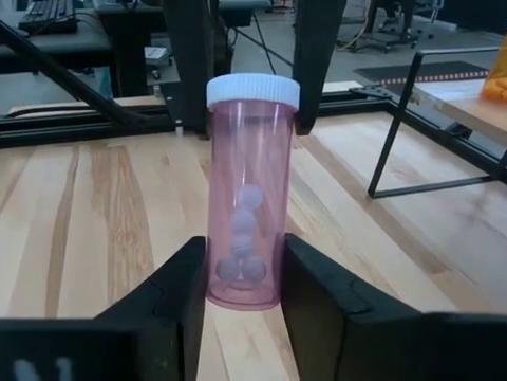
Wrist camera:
The estimated depth of the pink bottle from the camera is 3.5 inches.
A grasp on the pink bottle requires a jaw opening of about 0.8 inches.
The actual length of the pink bottle is close to 2.5 inches.
